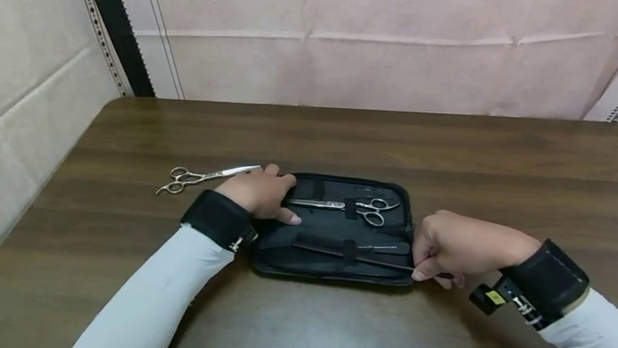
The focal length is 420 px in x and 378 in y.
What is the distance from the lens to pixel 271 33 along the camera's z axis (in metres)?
0.695

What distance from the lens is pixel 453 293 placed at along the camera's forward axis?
21.60 inches

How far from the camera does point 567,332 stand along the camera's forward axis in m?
0.431

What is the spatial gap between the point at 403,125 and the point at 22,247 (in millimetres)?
649

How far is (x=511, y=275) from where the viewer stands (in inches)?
17.79

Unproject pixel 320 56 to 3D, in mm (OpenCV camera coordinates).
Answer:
(20, -228, 725)

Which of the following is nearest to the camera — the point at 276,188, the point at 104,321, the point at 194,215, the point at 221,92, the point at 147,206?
the point at 104,321

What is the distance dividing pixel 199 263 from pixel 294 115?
433 mm

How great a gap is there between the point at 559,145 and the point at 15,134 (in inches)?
34.91

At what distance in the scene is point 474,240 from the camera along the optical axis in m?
0.471

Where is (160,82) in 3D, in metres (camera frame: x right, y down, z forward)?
(-0.289, -0.196, 0.792)

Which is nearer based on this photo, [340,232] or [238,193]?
[238,193]

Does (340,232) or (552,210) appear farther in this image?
(552,210)

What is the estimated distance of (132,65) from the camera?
75.9cm

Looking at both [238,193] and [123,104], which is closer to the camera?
[238,193]

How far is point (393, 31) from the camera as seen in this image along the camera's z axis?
674 millimetres

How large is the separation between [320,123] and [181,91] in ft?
0.936

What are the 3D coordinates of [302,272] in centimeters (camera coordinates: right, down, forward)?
(-1.0, 13.6, 55.4)

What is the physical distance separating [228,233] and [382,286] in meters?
0.206

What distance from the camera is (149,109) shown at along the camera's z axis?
816 millimetres

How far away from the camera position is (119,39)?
0.710 meters

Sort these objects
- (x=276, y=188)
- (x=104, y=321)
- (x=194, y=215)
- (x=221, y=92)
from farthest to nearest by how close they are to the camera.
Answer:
1. (x=221, y=92)
2. (x=276, y=188)
3. (x=194, y=215)
4. (x=104, y=321)

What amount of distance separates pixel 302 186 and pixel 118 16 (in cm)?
44.4
